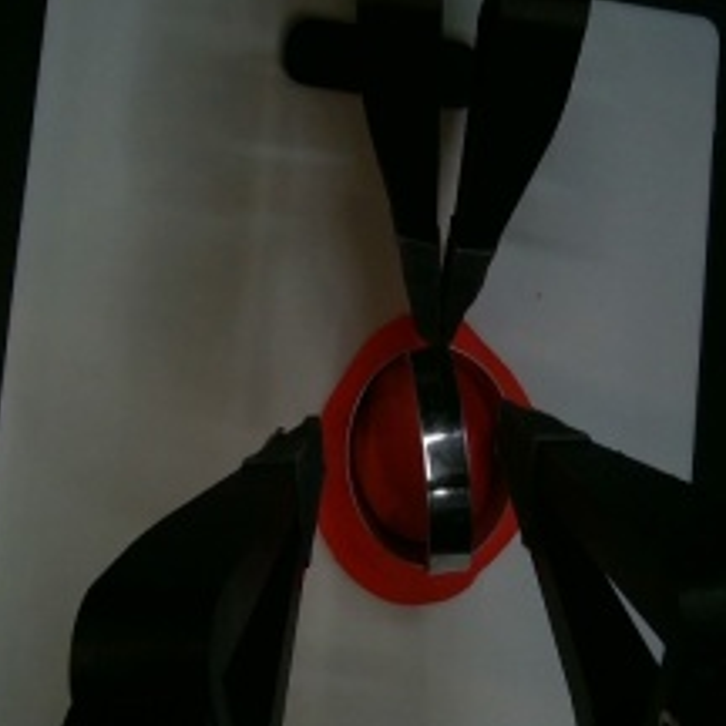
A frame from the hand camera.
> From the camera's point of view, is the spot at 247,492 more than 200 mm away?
No
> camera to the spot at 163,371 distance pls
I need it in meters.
0.226 m
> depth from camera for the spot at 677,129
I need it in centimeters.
23.1 cm
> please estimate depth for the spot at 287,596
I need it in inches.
4.5 in
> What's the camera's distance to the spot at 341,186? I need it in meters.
0.231 m
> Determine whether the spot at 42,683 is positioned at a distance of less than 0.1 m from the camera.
No
